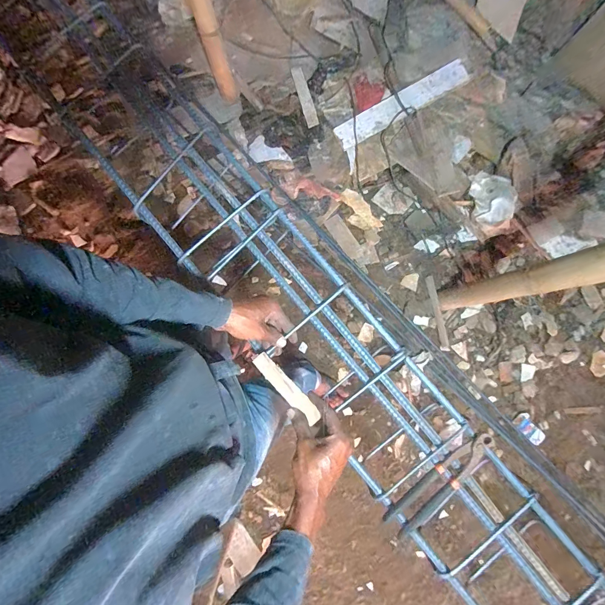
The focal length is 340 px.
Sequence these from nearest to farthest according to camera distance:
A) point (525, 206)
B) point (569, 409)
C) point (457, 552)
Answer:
point (457, 552) → point (569, 409) → point (525, 206)

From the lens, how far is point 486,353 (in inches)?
52.31

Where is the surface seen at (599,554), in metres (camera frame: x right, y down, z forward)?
(1.085, 0.919, 1.241)

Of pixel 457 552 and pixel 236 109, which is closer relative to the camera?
pixel 457 552

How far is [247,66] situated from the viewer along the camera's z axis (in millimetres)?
1429

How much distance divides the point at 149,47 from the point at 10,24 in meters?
0.544

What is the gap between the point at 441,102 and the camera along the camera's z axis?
1409 millimetres

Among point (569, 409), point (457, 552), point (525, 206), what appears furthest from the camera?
point (525, 206)

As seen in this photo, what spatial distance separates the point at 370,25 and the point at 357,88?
292mm

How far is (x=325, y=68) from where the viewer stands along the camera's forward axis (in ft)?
4.568

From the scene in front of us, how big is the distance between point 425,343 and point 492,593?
2.892 feet

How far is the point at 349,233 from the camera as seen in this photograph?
1426mm

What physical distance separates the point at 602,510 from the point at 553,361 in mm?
570

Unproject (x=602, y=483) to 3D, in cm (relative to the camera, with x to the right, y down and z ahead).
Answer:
(112.4, 67.9, 127.5)

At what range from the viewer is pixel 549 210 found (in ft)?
4.682

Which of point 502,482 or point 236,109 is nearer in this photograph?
point 502,482

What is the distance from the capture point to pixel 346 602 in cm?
116.4

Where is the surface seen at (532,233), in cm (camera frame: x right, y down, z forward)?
(97.1, -29.0, 143.5)

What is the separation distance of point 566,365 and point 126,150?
80.94 inches

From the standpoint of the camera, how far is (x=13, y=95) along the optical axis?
4.953ft

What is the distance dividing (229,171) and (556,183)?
1391 mm

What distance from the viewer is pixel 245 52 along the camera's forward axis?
4.657 feet

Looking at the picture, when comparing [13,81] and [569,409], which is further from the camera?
[13,81]
